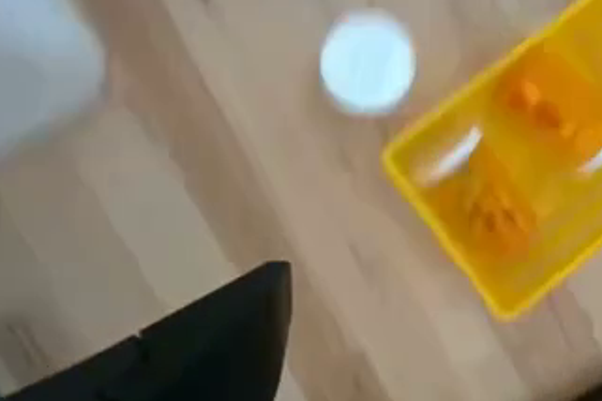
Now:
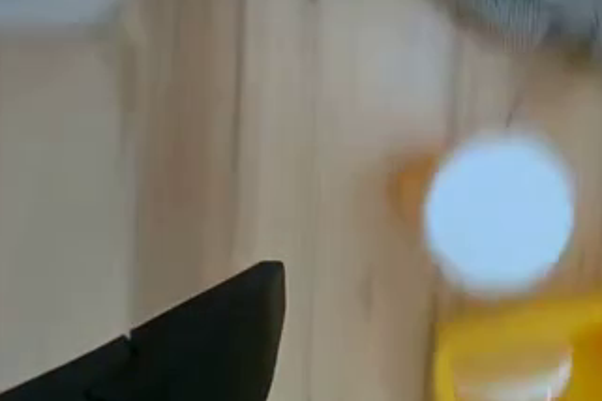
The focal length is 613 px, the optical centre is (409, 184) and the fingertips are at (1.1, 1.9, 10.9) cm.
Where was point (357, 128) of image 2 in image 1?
[283, 61]
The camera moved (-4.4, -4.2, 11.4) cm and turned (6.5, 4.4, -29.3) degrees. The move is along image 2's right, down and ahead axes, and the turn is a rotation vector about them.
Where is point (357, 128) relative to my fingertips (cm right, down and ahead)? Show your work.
Match in image 1: (283, 61)
Lens distortion: small
Without the rotation = (283, 61) rotated by (-6.5, -4.4, 29.3) degrees = (297, 71)
Shift in x = 297 − 357 = -60 px
Pixels from centre = 297 − 409 = -112 px
Depth = (focal length × move right − pixels from centre × move ahead) ÷ shift = (613 × (-4.4) − (-112) × 11.4) ÷ (-60) = (-2697.2 − (-1276.8)) ÷ (-60) = -1420.4 ÷ (-60) = 23.7 cm
Right of the camera = (x − centre x) × depth ÷ focal length = (357 − 409) × 23.7 ÷ 613 = -2.0 cm
Down from the camera = (y − centre y) × depth ÷ focal length = (128 − 184) × 23.7 ÷ 613 = -2.2 cm
Offset = (right, down, depth) − fingertips = (-2.0, -2.2, 23.7) − (1.1, 1.9, 10.9) = (-3.1, -4.1, 12.8) cm
Between the fingers? no
